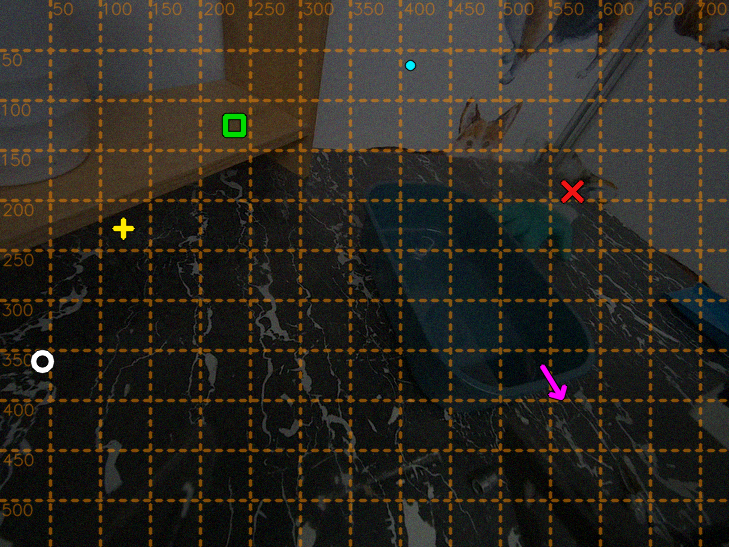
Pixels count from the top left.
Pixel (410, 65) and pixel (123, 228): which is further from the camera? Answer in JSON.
{"value": "pixel (410, 65)"}
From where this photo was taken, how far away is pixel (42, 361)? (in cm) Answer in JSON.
{"value_cm": 21.1}
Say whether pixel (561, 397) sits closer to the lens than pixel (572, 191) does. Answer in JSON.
{"value": true}
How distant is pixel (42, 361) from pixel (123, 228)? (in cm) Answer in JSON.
{"value_cm": 13.6}
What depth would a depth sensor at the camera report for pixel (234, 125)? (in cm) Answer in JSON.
{"value_cm": 33.8}
